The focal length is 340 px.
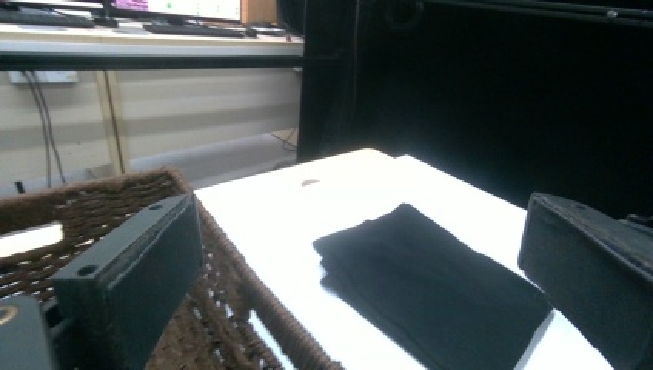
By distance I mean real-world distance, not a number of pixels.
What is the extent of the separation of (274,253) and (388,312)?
0.492ft

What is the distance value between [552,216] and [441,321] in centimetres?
29.9

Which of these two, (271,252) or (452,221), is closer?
(271,252)

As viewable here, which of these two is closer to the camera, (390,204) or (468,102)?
(390,204)

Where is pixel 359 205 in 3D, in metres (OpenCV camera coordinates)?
(0.052, 0.032, 0.530)

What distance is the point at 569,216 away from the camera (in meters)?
0.077

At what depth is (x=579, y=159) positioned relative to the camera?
868mm

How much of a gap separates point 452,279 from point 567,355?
127 mm

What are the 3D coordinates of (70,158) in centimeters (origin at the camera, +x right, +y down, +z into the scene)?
(-97.1, -10.4, 125.5)

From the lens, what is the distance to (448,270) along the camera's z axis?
408mm

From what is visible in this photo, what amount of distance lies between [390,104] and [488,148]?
0.495 meters

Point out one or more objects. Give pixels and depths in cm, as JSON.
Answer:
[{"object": "cloth", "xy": [430, 284], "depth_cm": 38.2}]

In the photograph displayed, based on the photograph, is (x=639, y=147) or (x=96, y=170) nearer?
(x=639, y=147)

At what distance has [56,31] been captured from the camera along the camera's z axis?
110.8cm

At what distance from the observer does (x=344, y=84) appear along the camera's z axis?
1506 mm

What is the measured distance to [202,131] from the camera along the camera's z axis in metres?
1.595

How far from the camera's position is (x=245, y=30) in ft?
5.931

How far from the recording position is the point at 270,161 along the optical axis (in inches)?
83.81
